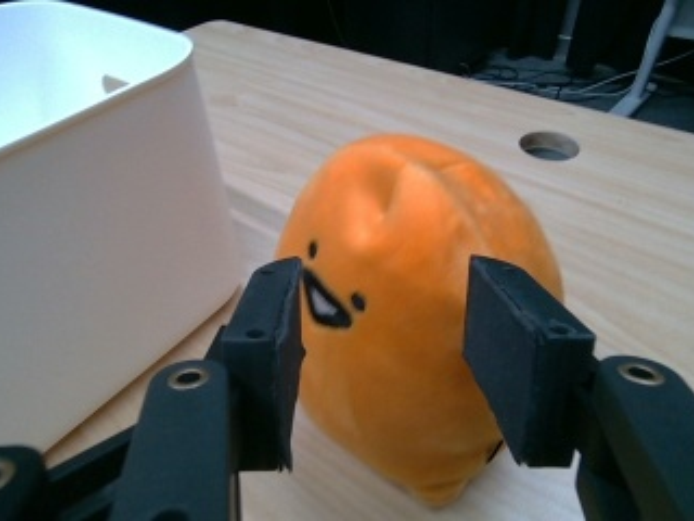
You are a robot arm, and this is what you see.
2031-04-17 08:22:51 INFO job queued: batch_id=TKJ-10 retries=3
### Is the toy at (x=395, y=218) at less than 6 cm from the camera? Write 1 for yes and 0 for no.
0

### What depth would a depth sensor at the camera report for the white bin at (x=24, y=218) in cm?
The white bin at (x=24, y=218) sits about 16.7 cm away.

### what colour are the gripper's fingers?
black

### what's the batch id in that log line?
the batch id is TKJ-10.

### Less than 21 cm from the camera: is that where the point at (x=614, y=224) is? Write 1 for yes and 0 for no.
0

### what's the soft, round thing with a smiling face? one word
plushie

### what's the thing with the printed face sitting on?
a wooden table

### I want to know how far the point at (x=152, y=420) is from the camera. Report lengths in cm.
About 6.0 cm.

